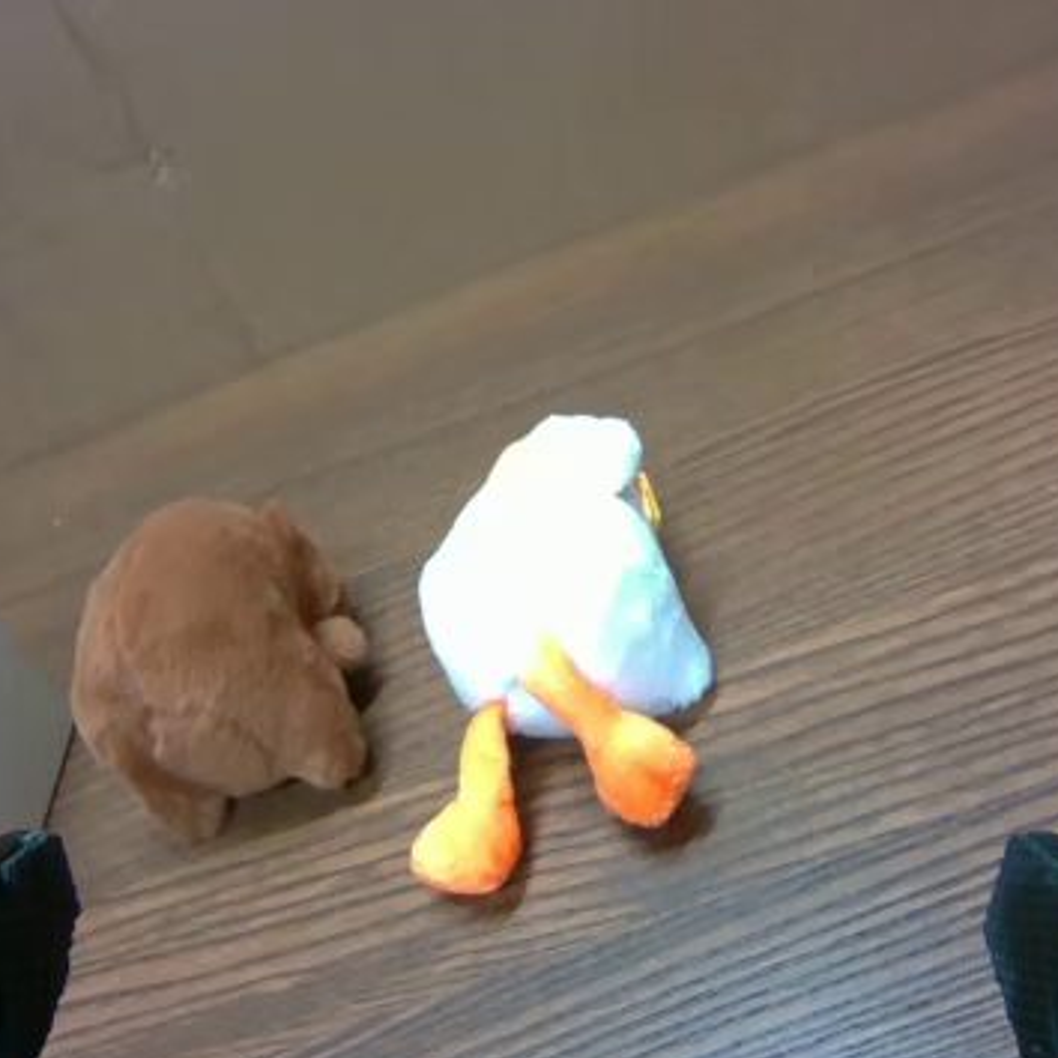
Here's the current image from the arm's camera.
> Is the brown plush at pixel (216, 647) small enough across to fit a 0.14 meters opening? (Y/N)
Y
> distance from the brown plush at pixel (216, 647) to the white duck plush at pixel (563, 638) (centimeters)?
10.4 centimeters
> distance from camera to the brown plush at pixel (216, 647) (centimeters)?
28.8 centimeters
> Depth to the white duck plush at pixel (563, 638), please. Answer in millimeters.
270 millimeters
